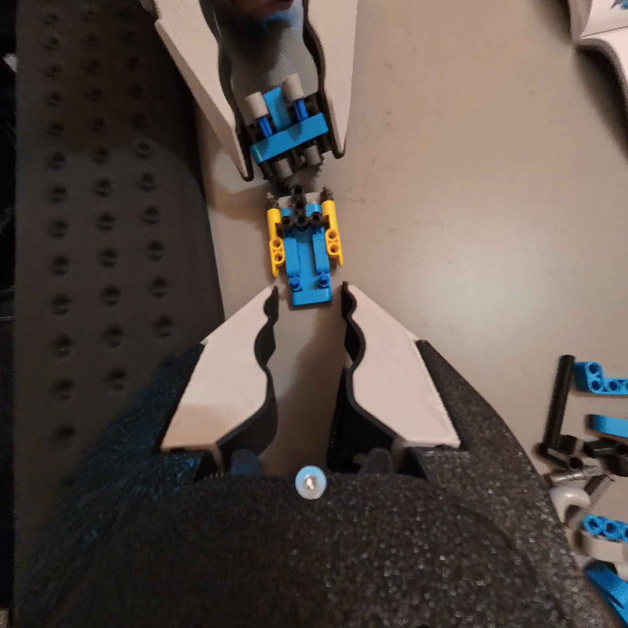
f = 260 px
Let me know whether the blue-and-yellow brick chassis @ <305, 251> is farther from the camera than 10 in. No
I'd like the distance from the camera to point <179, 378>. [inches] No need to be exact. It's about 3 in away.
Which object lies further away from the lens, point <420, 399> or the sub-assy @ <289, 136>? The sub-assy @ <289, 136> is more distant.
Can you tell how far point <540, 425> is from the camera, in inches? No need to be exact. Maybe 5 in.
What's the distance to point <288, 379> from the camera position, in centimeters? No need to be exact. Around 15 cm.
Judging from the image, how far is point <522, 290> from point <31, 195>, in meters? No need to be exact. Just about 0.28 m.
